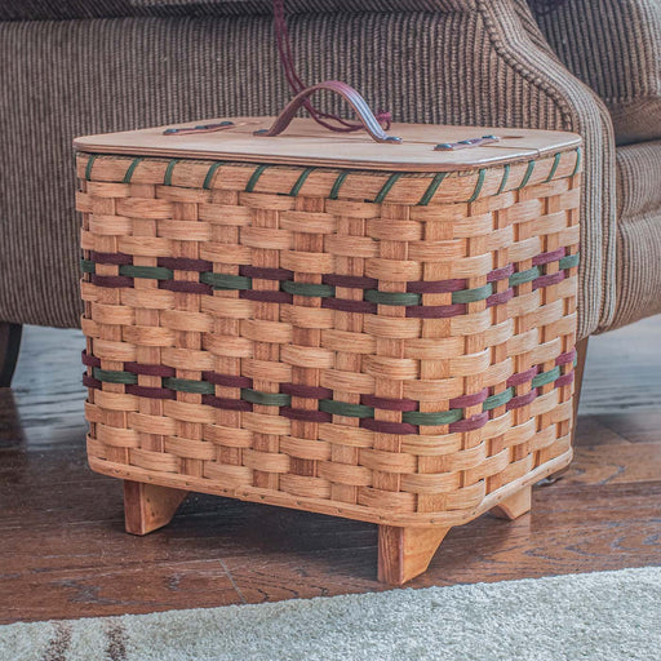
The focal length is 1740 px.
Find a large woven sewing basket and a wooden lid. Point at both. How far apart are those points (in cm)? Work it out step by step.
Large woven sewing basket: pixel (332, 315), depth ≈ 137.5 cm
Wooden lid: pixel (333, 145), depth ≈ 142.3 cm
Offset across the image ≈ 14.0 cm
Depth offset = 142.3 - 137.5 = 4.8 cm
Distance = sqrt(offset across the image^2 + depth offset^2) = sqrt(14.0^2 + 4.8^2) = 14.8 cm
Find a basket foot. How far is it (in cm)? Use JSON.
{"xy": [406, 551], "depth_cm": 140.7}
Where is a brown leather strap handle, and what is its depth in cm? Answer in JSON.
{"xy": [346, 96], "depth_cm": 144.8}
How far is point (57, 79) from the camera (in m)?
1.776
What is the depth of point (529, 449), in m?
1.488
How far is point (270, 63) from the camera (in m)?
1.684
